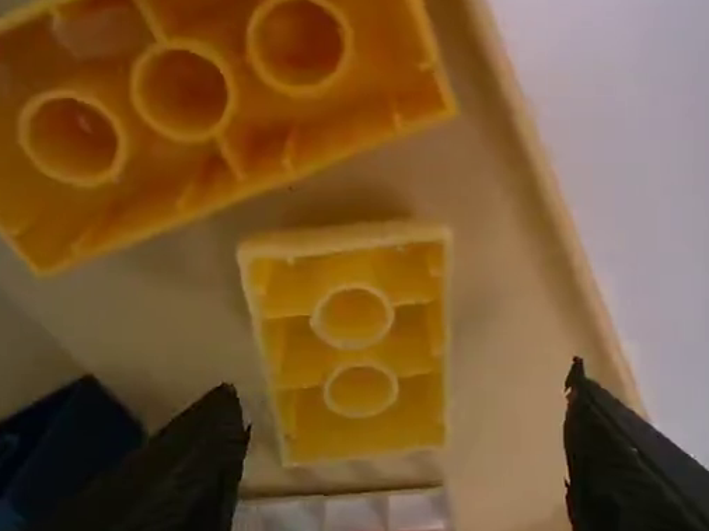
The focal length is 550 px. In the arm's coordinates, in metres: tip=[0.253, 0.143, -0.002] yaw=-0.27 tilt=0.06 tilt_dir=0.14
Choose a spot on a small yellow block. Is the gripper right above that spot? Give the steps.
Small yellow block: at (359, 349)
Where the gripper would land: (405, 401)
Offset right in the image ≈ -0.007 m
Offset up in the image ≈ 0.011 m
Image right, in the arm's axes = (cos(yaw), sin(yaw)) = (cos(-0.27), sin(-0.27)) = (0.964, -0.267)
Image up, in the arm's axes = (-sin(yaw), cos(yaw)) = (0.267, 0.964)
Move = offset right * image right + offset up * image up = -0.007 * (0.964, -0.267) + 0.011 * (0.267, 0.964) = (-0.004, 0.012) m
Goal = tip + move = (0.253, 0.143) + (-0.004, 0.012) = (0.249, 0.155) m
Length of the move = sqrt((-0.004)^2 + 0.012^2) = 0.013 m
Lined up (within 0.02 m)? 0.013 < 0.02, so yes
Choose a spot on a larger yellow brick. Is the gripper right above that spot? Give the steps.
Larger yellow brick: at (184, 93)
Where the gripper would land: (405, 401)
Offset right in the image ≈ -0.031 m
Offset up in the image ≈ 0.055 m
Image right, in the arm's axes = (cos(yaw), sin(yaw)) = (cos(-0.27), sin(-0.27)) = (0.964, -0.267)
Image up, in the arm's axes = (-sin(yaw), cos(yaw)) = (0.267, 0.964)
Move = offset right * image right + offset up * image up = -0.031 * (0.964, -0.267) + 0.055 * (0.267, 0.964) = (-0.015, 0.061) m
Goal = tip + move = (0.253, 0.143) + (-0.015, 0.061) = (0.238, 0.204) m
Length of the move = sqrt((-0.015)^2 + 0.061^2) = 0.063 m
Lined up (within 0.02 m)? 0.063 >= 0.02, so no
